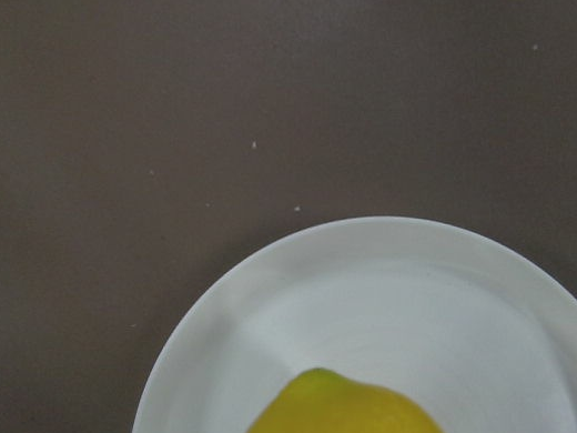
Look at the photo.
**Point (558, 268) — depth, in metres? Number only.**
0.205

**I'd like the distance from the camera to point (356, 141). Report lengths in metres. Number only.**
0.221

**what is distance between point (312, 208) and point (329, 83)
Report lengths in metres. Number only.**
0.056

**Please tell me the depth of point (312, 208) as seen from the camera. Report lengths in metres. Number only.**
0.216

**Give the 3D distance separating point (44, 255) and point (356, 141). Report lengths in metres. Number only.**
0.140

**Please tell me the depth of point (44, 255) as seen from the camera. Report lengths in metres. Number only.**
0.219

**distance camera point (98, 332)
Report lengths in metres. Number only.**
0.212

**Please verify whether the lens is less than 0.1 m from point (384, 152).**
no

